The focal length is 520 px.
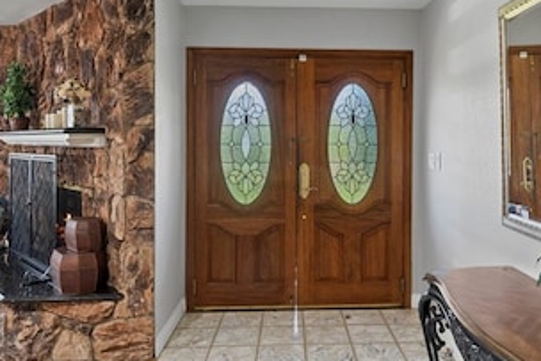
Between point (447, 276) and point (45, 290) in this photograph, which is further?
point (45, 290)

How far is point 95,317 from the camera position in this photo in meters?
3.33

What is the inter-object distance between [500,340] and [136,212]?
2308 millimetres

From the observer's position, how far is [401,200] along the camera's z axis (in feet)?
13.6

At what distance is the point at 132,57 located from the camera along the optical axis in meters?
3.17

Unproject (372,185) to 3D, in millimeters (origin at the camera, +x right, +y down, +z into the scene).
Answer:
(837, 33, 4139)

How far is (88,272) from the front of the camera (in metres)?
3.34

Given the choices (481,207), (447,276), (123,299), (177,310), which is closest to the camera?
(447,276)

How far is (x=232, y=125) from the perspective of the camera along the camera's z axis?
162 inches

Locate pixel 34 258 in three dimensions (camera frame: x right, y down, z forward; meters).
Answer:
(-1.68, 0.54, 4.01)

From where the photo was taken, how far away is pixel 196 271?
423 cm

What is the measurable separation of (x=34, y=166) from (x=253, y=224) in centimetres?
170

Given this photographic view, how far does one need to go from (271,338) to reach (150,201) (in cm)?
126

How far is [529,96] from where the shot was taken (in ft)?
6.90

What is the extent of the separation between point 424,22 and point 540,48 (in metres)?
1.94

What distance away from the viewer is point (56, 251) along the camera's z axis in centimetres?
345

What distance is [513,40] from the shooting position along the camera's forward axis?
2.22 meters

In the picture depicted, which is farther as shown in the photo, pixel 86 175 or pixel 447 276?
pixel 86 175

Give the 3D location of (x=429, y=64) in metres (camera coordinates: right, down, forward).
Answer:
(1.20, -0.87, 3.72)

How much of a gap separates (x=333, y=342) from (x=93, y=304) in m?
1.54

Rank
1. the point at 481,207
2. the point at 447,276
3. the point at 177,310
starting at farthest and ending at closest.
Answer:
the point at 177,310
the point at 481,207
the point at 447,276

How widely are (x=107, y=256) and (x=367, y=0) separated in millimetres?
2523

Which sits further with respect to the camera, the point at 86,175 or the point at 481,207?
the point at 86,175
